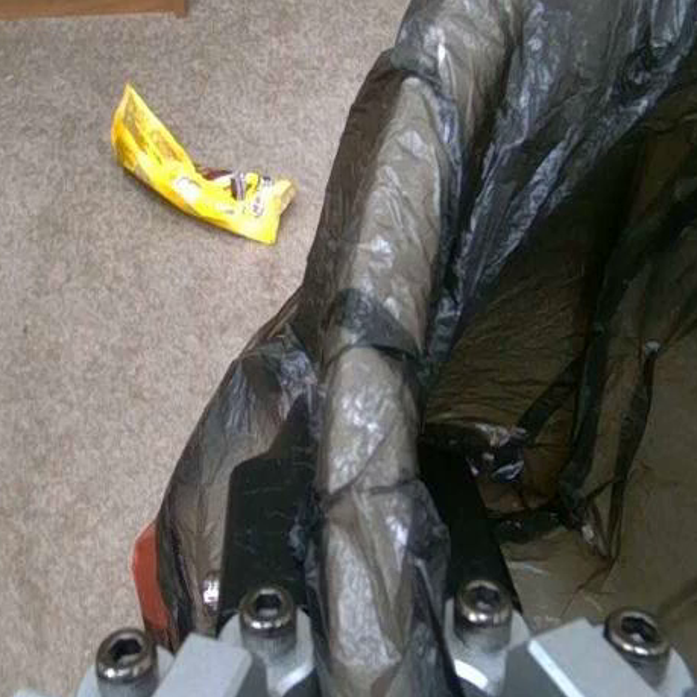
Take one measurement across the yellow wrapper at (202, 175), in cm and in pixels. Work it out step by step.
Actual size ≈ 17.4 cm
Opposite edges: (112, 121), (278, 221)
Apparent size = √((278 - 112)² + (221 - 121)²) = 194 px
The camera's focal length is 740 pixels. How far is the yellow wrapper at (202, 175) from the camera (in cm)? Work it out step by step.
Depth = focal length · actual size / apparent size = 740 · 17.4 / 194 = 66.4 cm
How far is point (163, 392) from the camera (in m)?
0.564
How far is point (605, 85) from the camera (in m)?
0.136
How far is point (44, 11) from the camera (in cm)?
85.2
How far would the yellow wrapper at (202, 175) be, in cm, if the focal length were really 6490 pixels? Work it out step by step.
Depth = focal length · actual size / apparent size = 6490 · 17.4 / 194 = 582.1 cm
